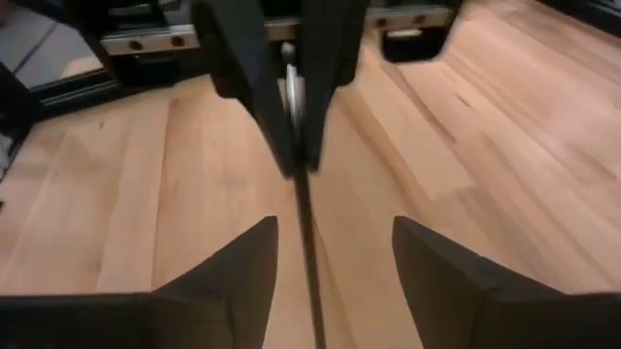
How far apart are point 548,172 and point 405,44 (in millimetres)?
170

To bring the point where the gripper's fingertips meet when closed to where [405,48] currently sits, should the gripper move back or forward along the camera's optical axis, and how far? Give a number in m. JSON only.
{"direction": "forward", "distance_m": 0.079}

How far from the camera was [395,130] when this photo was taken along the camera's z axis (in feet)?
1.023

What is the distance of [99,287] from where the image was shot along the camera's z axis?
249mm

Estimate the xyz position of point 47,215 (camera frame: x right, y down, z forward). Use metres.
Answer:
(-0.261, 0.040, 0.312)

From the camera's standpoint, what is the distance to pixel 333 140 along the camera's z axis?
31.7 cm

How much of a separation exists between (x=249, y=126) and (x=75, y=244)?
0.200 m

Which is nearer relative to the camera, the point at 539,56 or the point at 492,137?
the point at 492,137

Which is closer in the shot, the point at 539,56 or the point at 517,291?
the point at 517,291

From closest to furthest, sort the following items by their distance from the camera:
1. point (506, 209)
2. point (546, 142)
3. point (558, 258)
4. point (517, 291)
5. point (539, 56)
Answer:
1. point (517, 291)
2. point (558, 258)
3. point (506, 209)
4. point (546, 142)
5. point (539, 56)

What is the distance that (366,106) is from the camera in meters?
0.343

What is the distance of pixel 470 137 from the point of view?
290mm

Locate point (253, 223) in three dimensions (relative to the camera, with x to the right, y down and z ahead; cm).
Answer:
(-4.5, 4.0, 26.6)

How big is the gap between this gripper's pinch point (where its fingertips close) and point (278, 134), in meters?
0.041

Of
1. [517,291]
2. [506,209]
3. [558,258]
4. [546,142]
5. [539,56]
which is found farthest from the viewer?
[539,56]

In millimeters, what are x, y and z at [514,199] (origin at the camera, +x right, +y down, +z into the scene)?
(161, 18, 242)

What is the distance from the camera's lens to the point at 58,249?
0.922 ft

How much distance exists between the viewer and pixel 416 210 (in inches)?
9.82

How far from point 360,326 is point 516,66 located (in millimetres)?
330

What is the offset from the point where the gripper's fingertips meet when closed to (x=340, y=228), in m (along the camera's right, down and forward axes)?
(0.015, 0.023, 0.141)

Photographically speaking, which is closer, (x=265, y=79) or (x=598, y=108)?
(x=265, y=79)

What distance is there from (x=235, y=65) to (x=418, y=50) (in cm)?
11.8

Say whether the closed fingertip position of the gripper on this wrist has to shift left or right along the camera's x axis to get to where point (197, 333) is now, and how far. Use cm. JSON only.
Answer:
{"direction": "left", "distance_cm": 2.6}

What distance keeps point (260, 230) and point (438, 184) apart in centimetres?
21.1

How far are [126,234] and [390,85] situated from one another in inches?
12.25

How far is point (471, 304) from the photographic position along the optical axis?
6.5cm

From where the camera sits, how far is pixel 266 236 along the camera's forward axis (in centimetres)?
8.6
